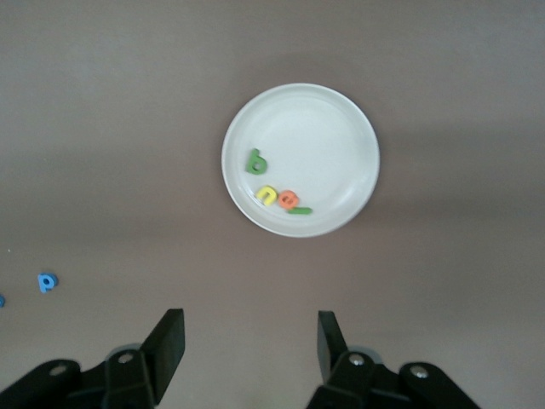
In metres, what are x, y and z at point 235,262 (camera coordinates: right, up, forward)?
(-0.059, -0.085, 0.499)

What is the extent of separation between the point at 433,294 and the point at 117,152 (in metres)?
0.504

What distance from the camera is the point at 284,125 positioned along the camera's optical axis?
1.395 feet

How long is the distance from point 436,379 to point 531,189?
0.452 meters

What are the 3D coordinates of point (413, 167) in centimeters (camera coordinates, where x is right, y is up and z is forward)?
(18.4, 5.1, 43.6)

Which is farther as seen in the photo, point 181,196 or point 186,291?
point 186,291

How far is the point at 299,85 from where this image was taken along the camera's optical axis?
39.0cm

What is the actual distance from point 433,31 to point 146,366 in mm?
440

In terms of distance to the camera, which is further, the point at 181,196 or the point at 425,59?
the point at 181,196

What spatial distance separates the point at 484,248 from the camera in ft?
1.530

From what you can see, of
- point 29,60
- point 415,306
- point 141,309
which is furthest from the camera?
point 141,309

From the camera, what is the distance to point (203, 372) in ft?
1.887

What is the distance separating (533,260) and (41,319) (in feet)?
2.577

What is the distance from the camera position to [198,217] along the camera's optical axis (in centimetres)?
47.8

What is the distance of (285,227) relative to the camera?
45.7 cm

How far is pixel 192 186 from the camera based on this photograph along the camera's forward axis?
0.463 meters

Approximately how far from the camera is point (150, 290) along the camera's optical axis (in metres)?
0.527

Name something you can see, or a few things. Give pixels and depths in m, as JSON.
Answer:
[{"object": "plate", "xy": [323, 145], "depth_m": 0.430}]
